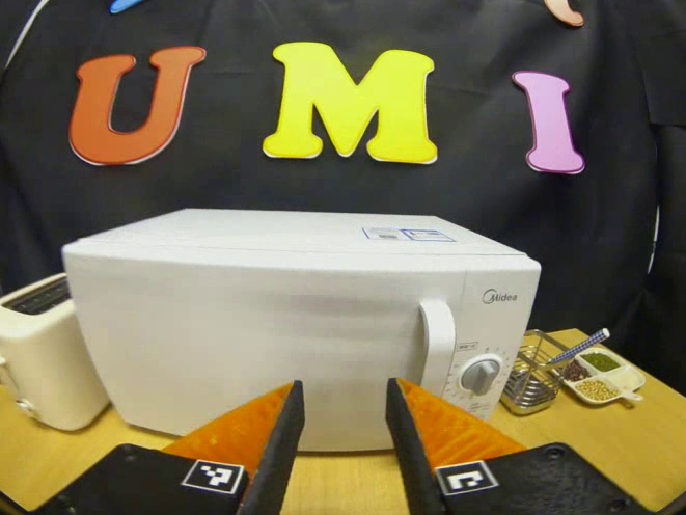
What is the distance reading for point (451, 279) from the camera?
0.747 feet

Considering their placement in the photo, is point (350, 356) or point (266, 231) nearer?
point (350, 356)

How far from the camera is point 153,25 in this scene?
0.445 m

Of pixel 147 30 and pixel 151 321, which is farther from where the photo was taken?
pixel 147 30

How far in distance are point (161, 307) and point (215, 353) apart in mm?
58

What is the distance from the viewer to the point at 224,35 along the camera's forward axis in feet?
1.615

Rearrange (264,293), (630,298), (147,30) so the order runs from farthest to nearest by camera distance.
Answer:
(630,298)
(147,30)
(264,293)

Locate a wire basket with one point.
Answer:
[532, 382]

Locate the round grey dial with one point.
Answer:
[479, 375]

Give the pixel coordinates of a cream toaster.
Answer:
[40, 351]

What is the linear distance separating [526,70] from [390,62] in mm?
318

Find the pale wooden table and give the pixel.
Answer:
[658, 460]

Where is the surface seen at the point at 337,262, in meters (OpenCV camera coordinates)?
(-0.004, 0.004, 0.225)

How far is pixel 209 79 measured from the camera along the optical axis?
1.677ft

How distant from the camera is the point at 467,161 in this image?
58.1cm

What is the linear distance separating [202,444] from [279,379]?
0.163 meters

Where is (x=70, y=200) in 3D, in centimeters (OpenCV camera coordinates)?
(-56.3, -12.1, 50.1)

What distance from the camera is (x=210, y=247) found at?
233 millimetres

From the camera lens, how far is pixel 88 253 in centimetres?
20.8

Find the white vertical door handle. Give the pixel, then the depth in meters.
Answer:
[437,346], 0.207 meters

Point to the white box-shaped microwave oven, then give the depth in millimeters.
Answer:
(300, 320), 231 millimeters

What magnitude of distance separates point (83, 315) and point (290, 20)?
26.57 inches

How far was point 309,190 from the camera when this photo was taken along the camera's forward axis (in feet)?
1.908
